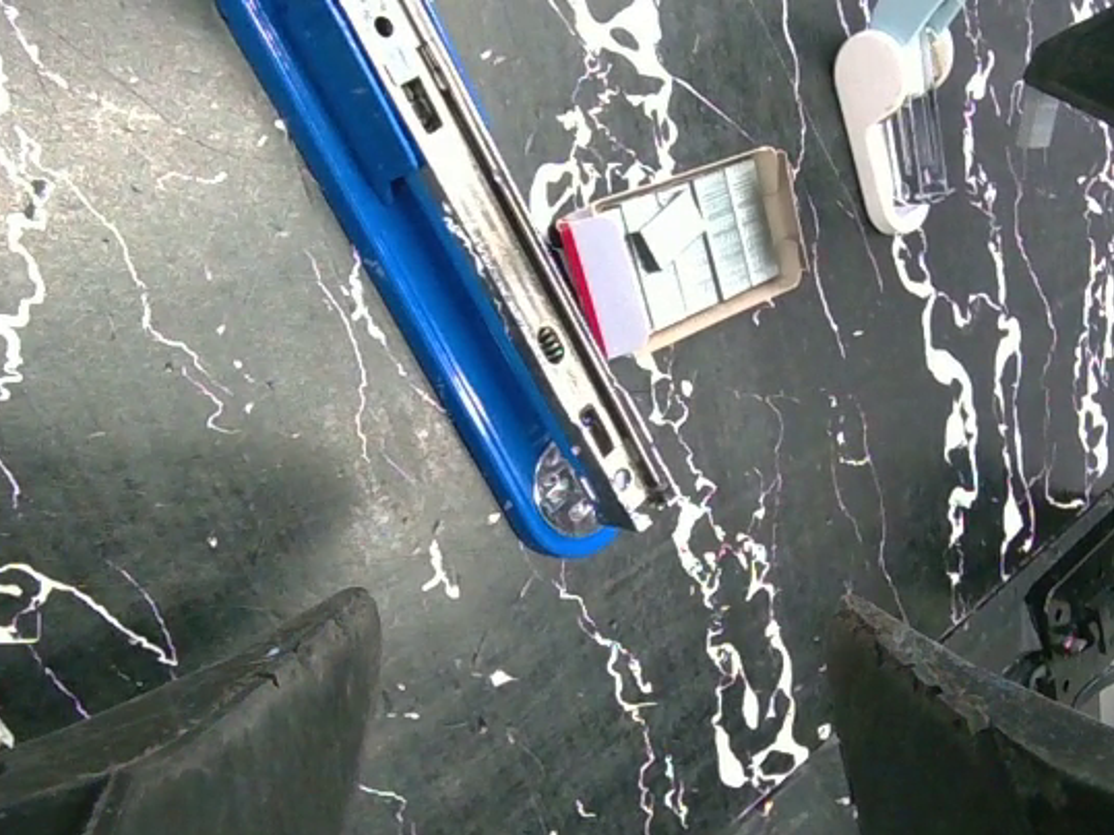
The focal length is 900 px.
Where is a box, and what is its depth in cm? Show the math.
Location: (683, 249)
Opposite edges: (666, 180), (712, 324)
Size in the image = √((712 − 666)² + (324 − 180)²) = 151 px
Actual size ≈ 4.1 cm
Distance from the camera = focal length × actual size / size in the image = 900 × 4.1 / 151 = 24.4 cm
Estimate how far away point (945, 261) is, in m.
0.331
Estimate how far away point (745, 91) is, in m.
0.261
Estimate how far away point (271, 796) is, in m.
0.103
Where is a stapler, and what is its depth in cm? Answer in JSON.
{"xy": [354, 56], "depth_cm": 16.6}
